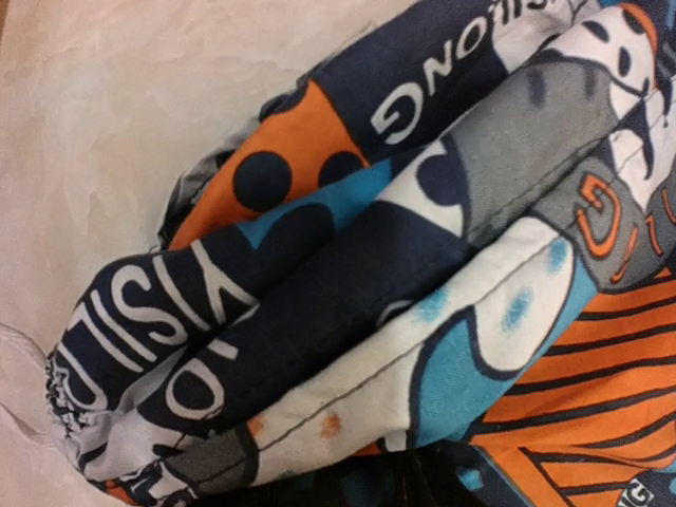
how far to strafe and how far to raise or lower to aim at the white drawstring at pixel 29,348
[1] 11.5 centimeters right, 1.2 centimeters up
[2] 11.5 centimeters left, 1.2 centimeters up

[2] 11.5 centimeters left, 1.2 centimeters up

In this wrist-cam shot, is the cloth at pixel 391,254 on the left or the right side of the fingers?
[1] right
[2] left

[1] right

